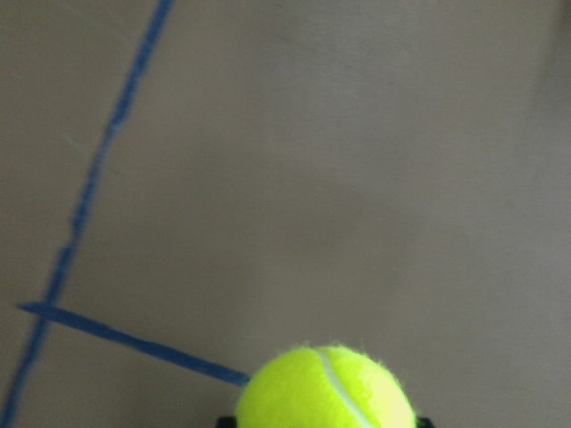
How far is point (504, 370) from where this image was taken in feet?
1.005

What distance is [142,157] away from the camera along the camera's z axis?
29.7 cm

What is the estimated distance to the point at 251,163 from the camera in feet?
0.991

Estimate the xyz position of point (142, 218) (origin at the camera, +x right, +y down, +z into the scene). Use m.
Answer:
(-0.103, 0.004, 0.295)

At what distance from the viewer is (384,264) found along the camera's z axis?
305 mm

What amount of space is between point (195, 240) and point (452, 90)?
0.224m

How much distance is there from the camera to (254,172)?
0.302 metres

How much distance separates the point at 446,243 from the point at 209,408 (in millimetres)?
210

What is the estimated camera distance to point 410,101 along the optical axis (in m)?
0.312

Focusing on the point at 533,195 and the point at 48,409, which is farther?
the point at 533,195

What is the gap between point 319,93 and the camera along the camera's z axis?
308 millimetres

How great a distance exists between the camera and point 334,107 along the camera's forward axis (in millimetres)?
308

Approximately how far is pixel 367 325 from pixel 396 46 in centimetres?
21.0

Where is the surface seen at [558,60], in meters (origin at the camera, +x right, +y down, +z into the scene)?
(0.213, -0.120, 0.322)

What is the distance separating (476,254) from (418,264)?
0.045 meters

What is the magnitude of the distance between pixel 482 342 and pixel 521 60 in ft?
0.719

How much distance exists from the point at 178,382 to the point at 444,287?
0.205 m

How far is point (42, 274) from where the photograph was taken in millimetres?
289

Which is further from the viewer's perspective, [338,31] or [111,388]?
[338,31]

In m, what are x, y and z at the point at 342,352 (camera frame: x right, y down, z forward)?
(0.021, 0.054, 0.159)
